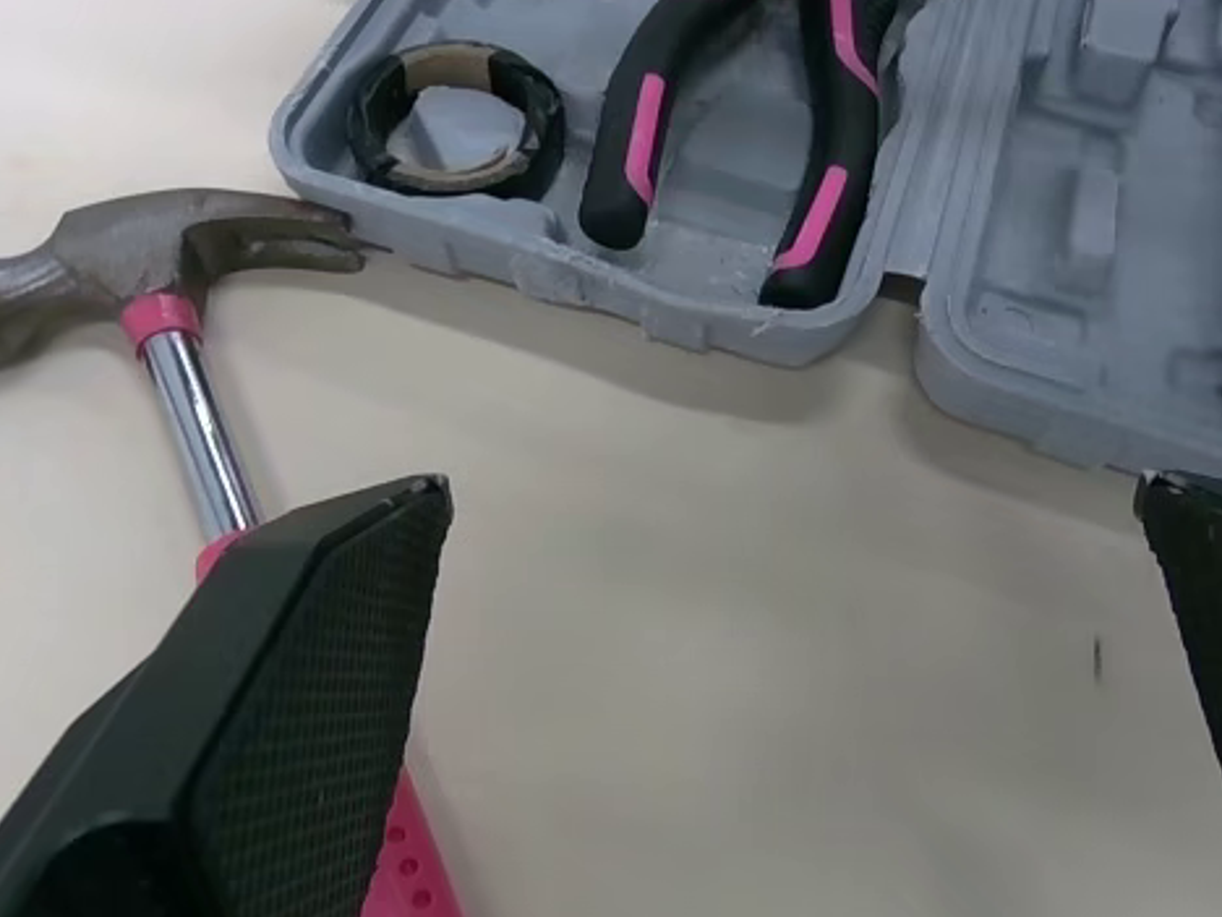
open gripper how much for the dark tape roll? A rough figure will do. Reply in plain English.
My estimate is 4 centimetres.
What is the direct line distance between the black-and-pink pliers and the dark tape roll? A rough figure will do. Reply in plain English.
6 centimetres or so.
